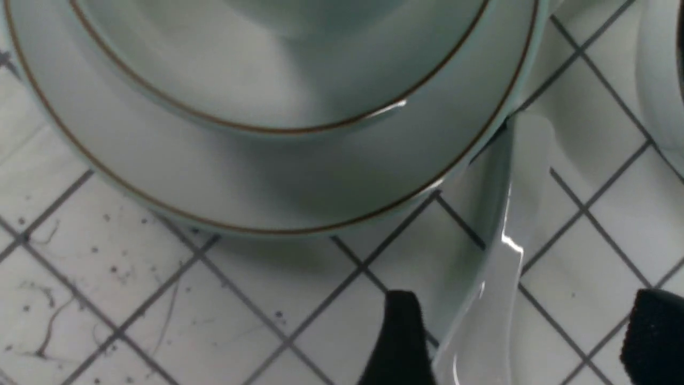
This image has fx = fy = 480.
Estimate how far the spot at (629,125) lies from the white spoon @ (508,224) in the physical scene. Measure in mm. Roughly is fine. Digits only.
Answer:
68
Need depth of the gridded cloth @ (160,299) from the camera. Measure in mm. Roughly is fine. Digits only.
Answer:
182
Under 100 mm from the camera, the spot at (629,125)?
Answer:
no
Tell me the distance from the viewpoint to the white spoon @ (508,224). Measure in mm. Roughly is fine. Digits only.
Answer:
196
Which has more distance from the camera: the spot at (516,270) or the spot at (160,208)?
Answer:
spot at (516,270)
